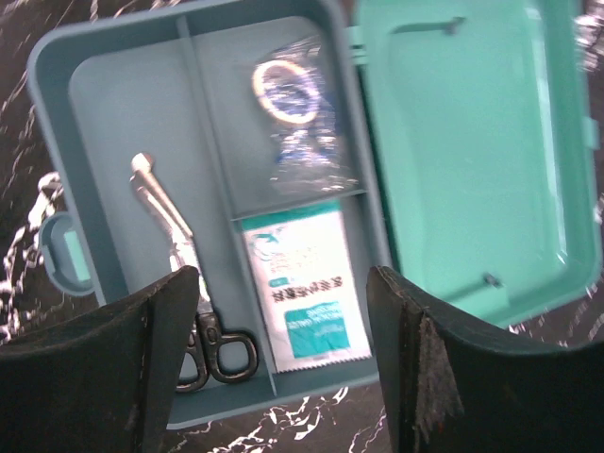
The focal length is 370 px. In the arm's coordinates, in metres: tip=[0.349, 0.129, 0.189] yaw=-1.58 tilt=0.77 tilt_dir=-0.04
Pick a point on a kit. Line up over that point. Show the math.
Kit: at (124, 104)
Where the gripper would land: (281, 245)
Error right in the picture: about -0.087 m
Error up in the picture: about 0.079 m
Picture right, in the arm's axes = (cos(yaw), sin(yaw)) = (cos(-1.58), sin(-1.58)) = (-0.009, -1.000)
Picture up, in the arm's axes = (-sin(yaw), cos(yaw)) = (1.000, -0.009)
Move = error right * picture right + error up * picture up = -0.087 * (-0.009, -1.000) + 0.079 * (1.000, -0.009) = (0.080, 0.086) m
Target = tip + move = (0.349, 0.129) + (0.080, 0.086) = (0.429, 0.215) m
Length of the move = sqrt(0.080^2 + 0.086^2) = 0.117 m
Lined up already (within 0.02 m)? 0.117 >= 0.02, so no
